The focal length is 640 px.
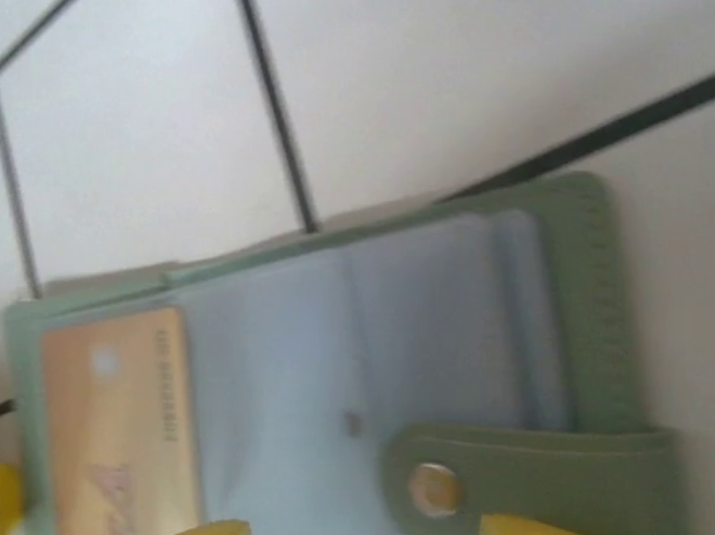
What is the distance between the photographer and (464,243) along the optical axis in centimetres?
11.7

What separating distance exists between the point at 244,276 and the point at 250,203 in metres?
0.017

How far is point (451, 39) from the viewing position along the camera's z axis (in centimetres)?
12.1

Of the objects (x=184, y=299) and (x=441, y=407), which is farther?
(x=184, y=299)

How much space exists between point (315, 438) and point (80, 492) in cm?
7.7

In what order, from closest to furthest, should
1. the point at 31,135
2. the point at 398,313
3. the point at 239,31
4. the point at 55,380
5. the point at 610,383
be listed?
the point at 610,383 < the point at 398,313 < the point at 239,31 < the point at 55,380 < the point at 31,135

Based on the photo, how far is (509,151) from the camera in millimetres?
114

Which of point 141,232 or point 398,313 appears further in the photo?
point 141,232

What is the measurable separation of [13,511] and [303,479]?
0.103m

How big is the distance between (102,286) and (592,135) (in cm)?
12.5

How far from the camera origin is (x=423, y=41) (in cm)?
12.3

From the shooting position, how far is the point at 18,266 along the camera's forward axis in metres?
0.193

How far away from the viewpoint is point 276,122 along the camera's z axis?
0.464ft

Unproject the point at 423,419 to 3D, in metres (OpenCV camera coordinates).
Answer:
(0.012, 0.028, 0.117)

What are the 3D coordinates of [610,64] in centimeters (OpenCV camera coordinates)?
(4.1, -3.3, 10.6)

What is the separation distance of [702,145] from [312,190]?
0.072 meters

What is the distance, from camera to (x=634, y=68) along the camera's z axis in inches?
4.08

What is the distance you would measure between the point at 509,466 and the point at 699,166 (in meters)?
0.055

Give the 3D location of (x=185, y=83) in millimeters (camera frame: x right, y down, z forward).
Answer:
(-41, -44, 157)

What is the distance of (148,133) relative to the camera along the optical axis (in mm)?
163

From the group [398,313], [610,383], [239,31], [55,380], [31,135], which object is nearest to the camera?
[610,383]

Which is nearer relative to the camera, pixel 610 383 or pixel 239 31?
pixel 610 383

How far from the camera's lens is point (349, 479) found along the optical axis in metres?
0.124
